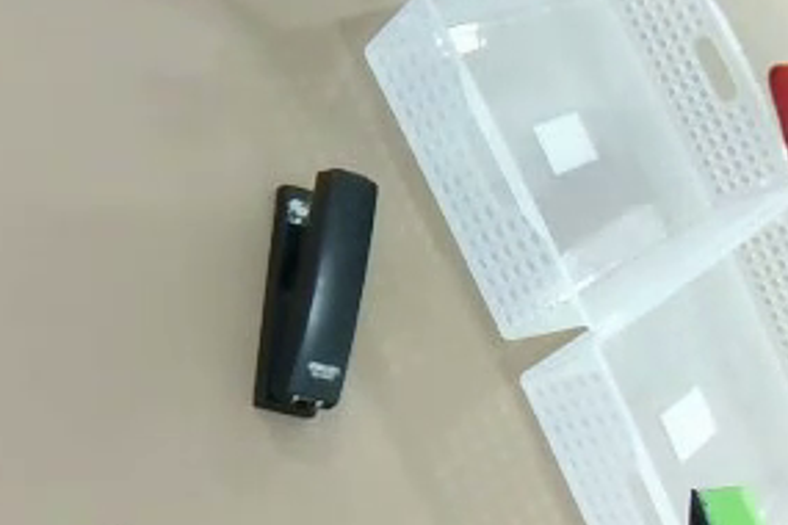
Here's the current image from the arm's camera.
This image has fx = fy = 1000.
What is the longest measurement of the stapler? No need to be exact.
Answer: Roughly 0.12 m
Could you estimate how far the stapler is from the camera? No need to be exact.
Answer: Roughly 0.46 m
